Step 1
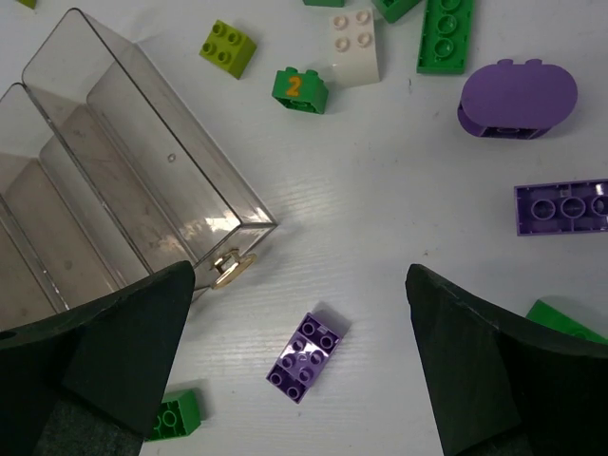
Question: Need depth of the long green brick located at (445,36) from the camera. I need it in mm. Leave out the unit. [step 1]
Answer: 255

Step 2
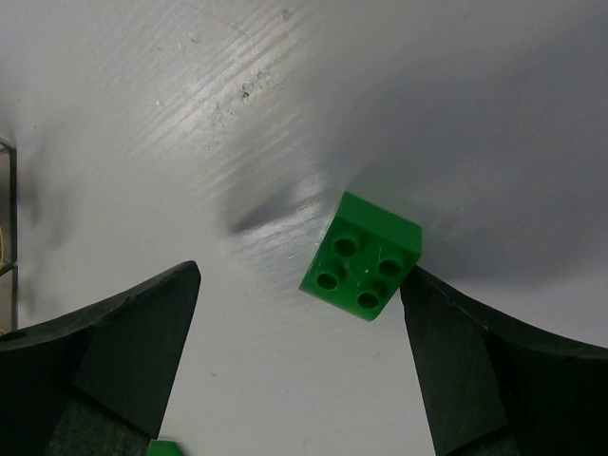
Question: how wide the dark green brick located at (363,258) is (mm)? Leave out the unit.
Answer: 32

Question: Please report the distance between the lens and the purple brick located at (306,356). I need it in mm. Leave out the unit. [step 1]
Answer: 278

